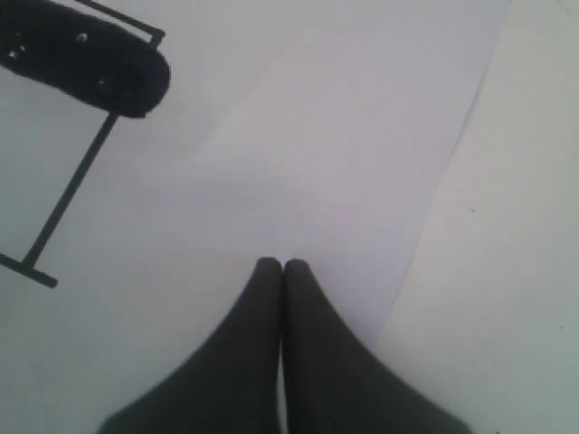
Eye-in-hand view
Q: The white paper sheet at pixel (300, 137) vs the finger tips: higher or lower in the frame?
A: In the frame, the white paper sheet at pixel (300, 137) appears higher than the finger tips.
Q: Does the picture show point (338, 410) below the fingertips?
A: Yes.
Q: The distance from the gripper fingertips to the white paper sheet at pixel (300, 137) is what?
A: The Euclidean distance from the gripper fingertips to the white paper sheet at pixel (300, 137) is 5.6 cm.
